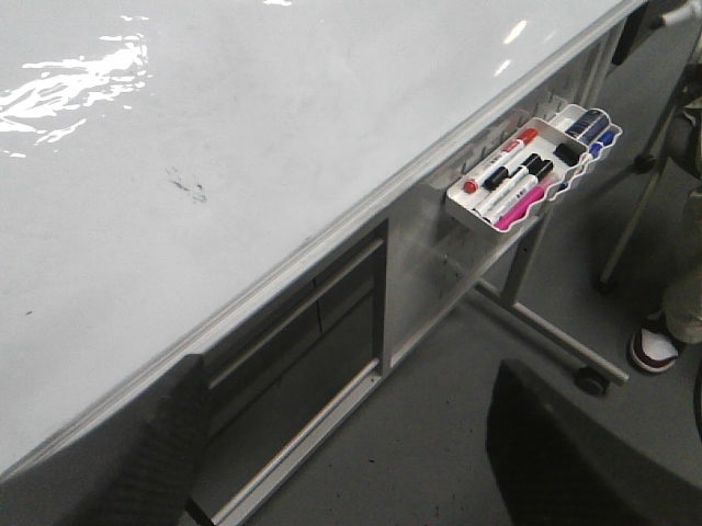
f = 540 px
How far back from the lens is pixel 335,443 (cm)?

Somewhere near 115.6 centimeters.

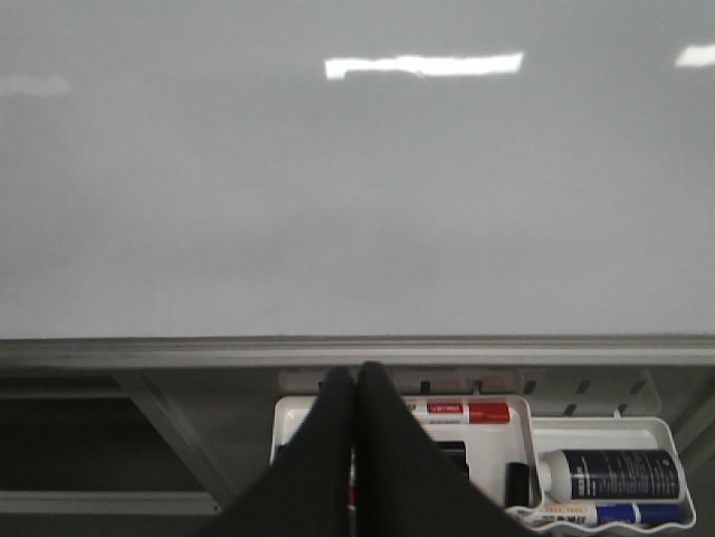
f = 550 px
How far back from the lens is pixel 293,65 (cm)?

Somewhere near 25.3 centimeters.

